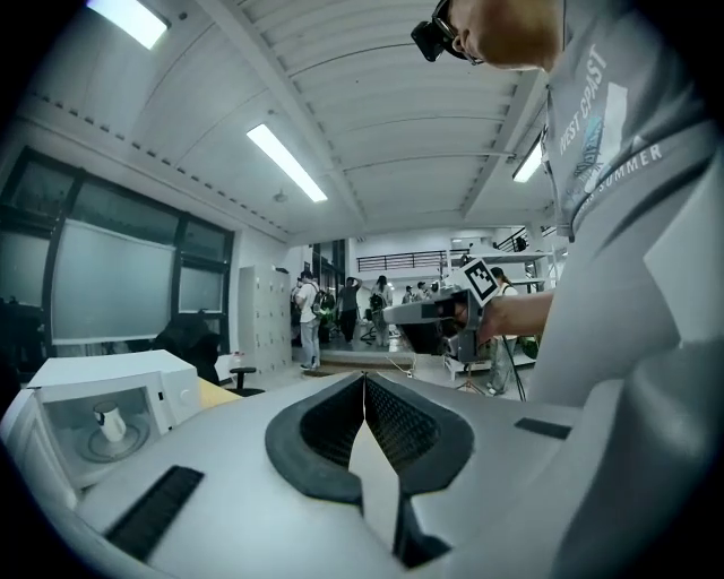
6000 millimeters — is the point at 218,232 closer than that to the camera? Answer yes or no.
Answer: Yes
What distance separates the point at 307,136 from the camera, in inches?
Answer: 50.3 inches
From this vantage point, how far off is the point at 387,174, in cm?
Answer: 221.2 centimeters
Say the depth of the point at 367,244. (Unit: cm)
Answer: 527.1 centimeters
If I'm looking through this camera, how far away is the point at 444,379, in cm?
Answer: 223.9 centimeters
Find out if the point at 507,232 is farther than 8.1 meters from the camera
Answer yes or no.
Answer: No
